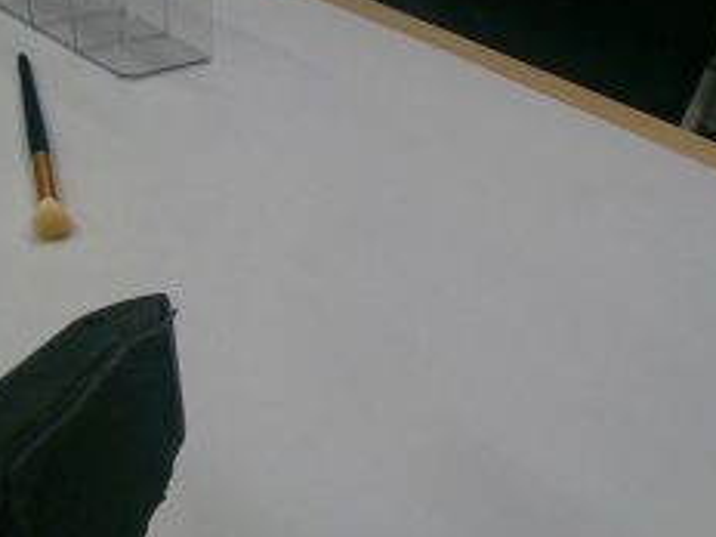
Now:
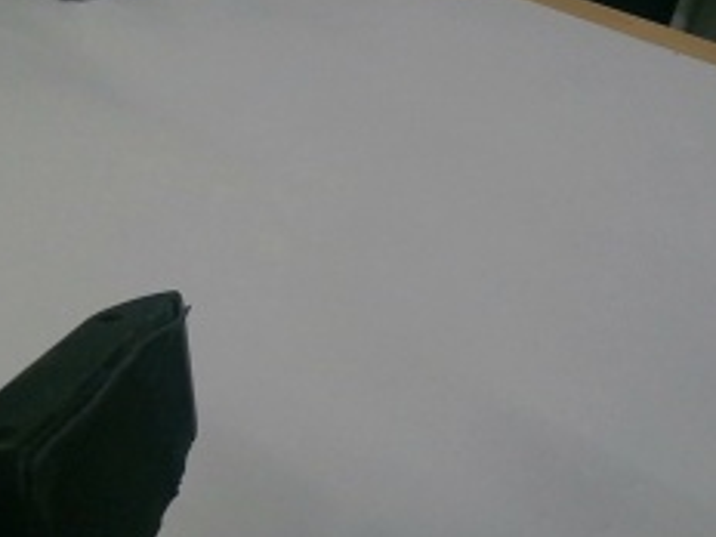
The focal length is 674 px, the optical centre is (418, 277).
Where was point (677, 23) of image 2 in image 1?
[690, 118]
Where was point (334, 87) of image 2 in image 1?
[376, 182]
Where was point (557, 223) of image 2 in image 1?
[591, 340]
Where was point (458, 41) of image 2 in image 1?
[495, 141]
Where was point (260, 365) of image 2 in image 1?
[300, 478]
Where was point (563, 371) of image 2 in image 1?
[598, 502]
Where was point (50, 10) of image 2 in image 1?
[107, 86]
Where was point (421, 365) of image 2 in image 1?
[458, 487]
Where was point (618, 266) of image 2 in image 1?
[651, 390]
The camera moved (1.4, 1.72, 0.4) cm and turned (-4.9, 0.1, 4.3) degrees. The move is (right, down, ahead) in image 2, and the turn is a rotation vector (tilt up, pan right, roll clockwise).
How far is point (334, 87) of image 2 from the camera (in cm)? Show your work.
Same point in image 1: (376, 182)
Lens distortion: small
Corrected for the turn = (376, 182) rotated by (4.9, -0.1, -4.3) degrees = (365, 126)
Disparity in y = 126 - 87 = 39 px
Pixels from centre = 126 - 277 = -151 px
Depth = (focal length · move down - pixels from centre · move ahead) / disparity = (674 · 1.72 - (-151) · 0.4) / 39 = (1159.28 - (-60.4)) / 39 = 1219.68 / 39 = 31.3 cm
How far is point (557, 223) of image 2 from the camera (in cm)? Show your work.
Same point in image 1: (591, 340)
Lens distortion: small
Corrected for the turn = (591, 340) rotated by (4.9, -0.1, -4.3) degrees = (591, 269)
Disparity in y = 269 - 223 = 46 px
Pixels from centre = 269 - 277 = -8 px
Depth = (focal length · move down - pixels from centre · move ahead) / disparity = (674 · 1.72 - (-8) · 0.4) / 46 = (1159.28 - (-3.2)) / 46 = 1162.48 / 46 = 25.3 cm
